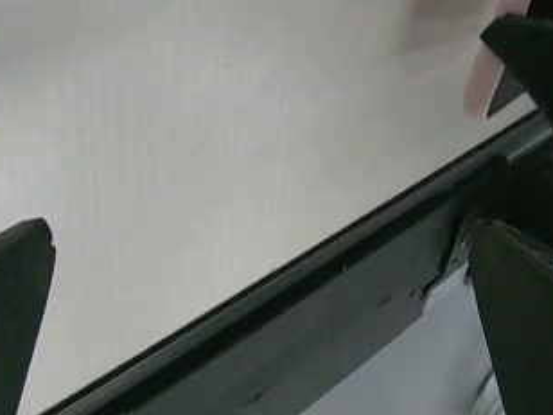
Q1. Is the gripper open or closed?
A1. The gripper looks open, with its dark fingers spread apart at the left and right edges.

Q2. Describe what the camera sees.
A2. A pale, flat surface fills most of the view, bordered by a dark edge that runs diagonally from the lower left to the upper right. Part of a pink and black object shows in the upper right corner, and dark gripper fingers come in from the sides. Below the dark edge there is another light-coloured area.

Q3. Estimate how far from the lens the surface at (410, 151) is. [mm]
A3. The camera is separated from the surface at (410, 151) by 389 mm.

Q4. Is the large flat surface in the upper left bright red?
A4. No, that surface is a pale off-white.

